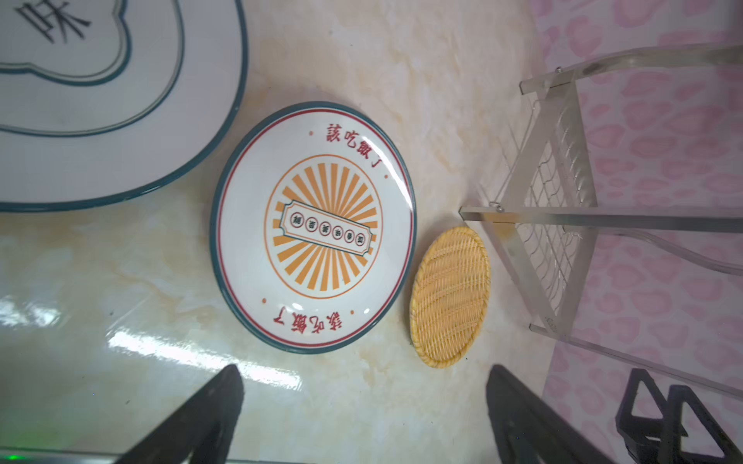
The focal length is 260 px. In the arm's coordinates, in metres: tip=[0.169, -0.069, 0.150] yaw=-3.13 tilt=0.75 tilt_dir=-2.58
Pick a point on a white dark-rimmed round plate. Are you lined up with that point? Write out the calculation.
White dark-rimmed round plate: at (313, 239)
Where the gripper would land if it went straight down: (254, 286)
Error right in the picture ≈ 0.054 m
Error up in the picture ≈ 0.029 m
Picture right, in the arm's axes = (cos(yaw), sin(yaw)) = (cos(-3.13), sin(-3.13)) = (-1.000, -0.012)
Picture up, in the arm's axes = (-sin(yaw), cos(yaw)) = (0.012, -1.000)
Move = error right × picture right + error up × picture up = 0.054 × (-1.000, -0.012) + 0.029 × (0.012, -1.000) = (-0.054, -0.030) m
Goal = tip + move = (0.169, -0.069) + (-0.054, -0.030) = (0.115, -0.099) m
Length of the move = √((-0.054)² + (-0.030)²) = 0.062 m
Lined up (within 0.02 m)? 0.062 ≥ 0.02, so no
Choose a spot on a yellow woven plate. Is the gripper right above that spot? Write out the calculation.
Yellow woven plate: at (452, 277)
Where the gripper would land if it went straight down: (254, 286)
Error right in the picture ≈ 0.266 m
Error up in the picture ≈ -0.040 m, ignoring height (the point only appears above the landing spot because of the viewpoint)
Picture right, in the arm's axes = (cos(yaw), sin(yaw)) = (cos(-3.13), sin(-3.13)) = (-1.000, -0.012)
Picture up, in the arm's axes = (-sin(yaw), cos(yaw)) = (0.012, -1.000)
Move = error right × picture right + error up × picture up = 0.266 × (-1.000, -0.012) + (-0.040) × (0.012, -1.000) = (-0.266, 0.037) m
Goal = tip + move = (0.169, -0.069) + (-0.266, 0.037) = (-0.097, -0.032) m
Length of the move = √((-0.266)² + 0.037²) = 0.269 m
Lined up (within 0.02 m)? 0.269 ≥ 0.02, so no
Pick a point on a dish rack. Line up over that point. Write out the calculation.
Dish rack: at (545, 219)
Where the gripper would land if it went straight down: (254, 286)
Error right in the picture ≈ 0.294 m
Error up in the picture ≈ 0.040 m
Picture right, in the arm's axes = (cos(yaw), sin(yaw)) = (cos(-3.13), sin(-3.13)) = (-1.000, -0.012)
Picture up, in the arm's axes = (-sin(yaw), cos(yaw)) = (0.012, -1.000)
Move = error right × picture right + error up × picture up = 0.294 × (-1.000, -0.012) + 0.040 × (0.012, -1.000) = (-0.294, -0.044) m
Goal = tip + move = (0.169, -0.069) + (-0.294, -0.044) = (-0.125, -0.113) m
Length of the move = √((-0.294)² + (-0.044)²) = 0.297 m
Lined up before the move (within 0.02 m)? 0.297 ≥ 0.02, so no
